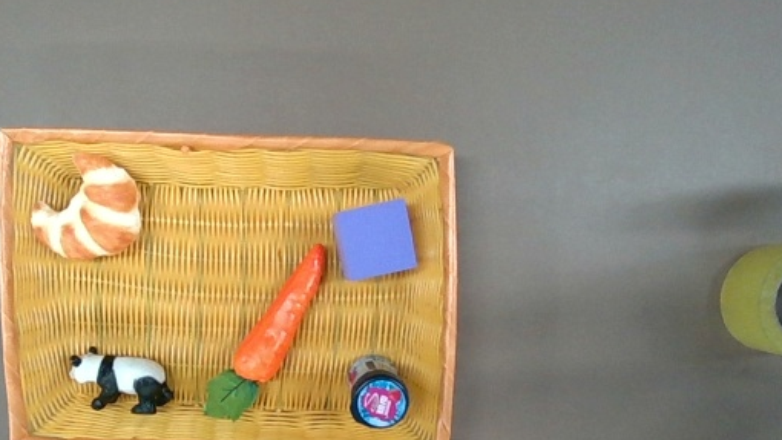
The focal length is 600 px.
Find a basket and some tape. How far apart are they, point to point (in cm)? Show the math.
Basket: pixel (235, 207), depth ~ 57.0 cm
Tape: pixel (756, 290), depth ~ 54.6 cm
Difference across the image ~ 49.2 cm
Depth difference = 57.0 - 54.6 = 2.4 cm
Straight-line distance = sqrt(difference across the image**2 + depth difference**2) = sqrt(49.2**2 + 2.4**2) = 49.3 cm
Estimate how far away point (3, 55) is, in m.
0.561
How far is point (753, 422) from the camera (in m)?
0.598
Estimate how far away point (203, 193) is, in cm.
56.9
